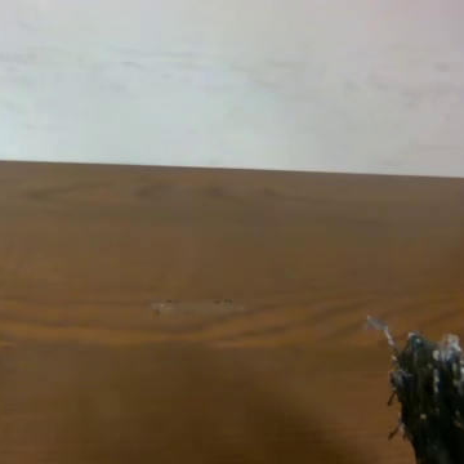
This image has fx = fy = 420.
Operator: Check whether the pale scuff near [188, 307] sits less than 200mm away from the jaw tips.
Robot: nope
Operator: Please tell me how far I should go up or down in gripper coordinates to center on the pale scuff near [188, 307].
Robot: 135mm down
